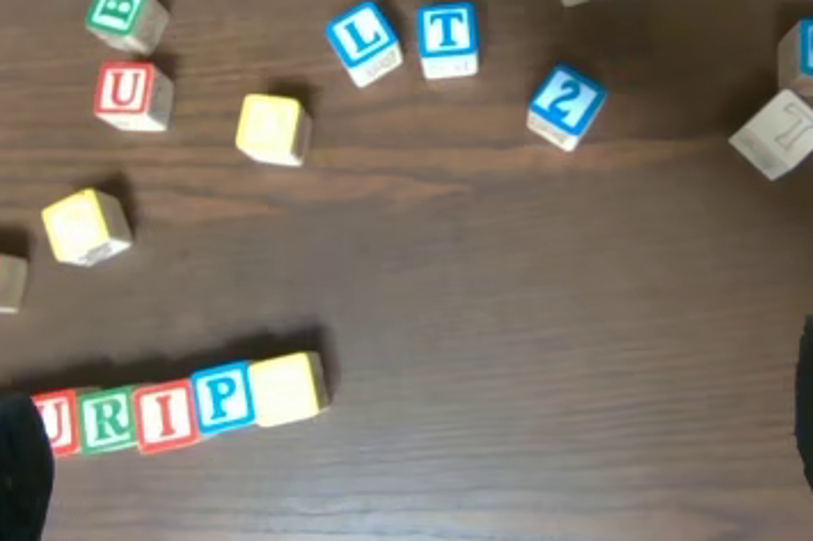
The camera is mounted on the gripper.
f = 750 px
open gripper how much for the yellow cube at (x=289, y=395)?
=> 3.5cm
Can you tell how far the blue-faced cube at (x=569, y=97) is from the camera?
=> 37.7cm
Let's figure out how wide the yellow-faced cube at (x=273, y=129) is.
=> 3.7cm
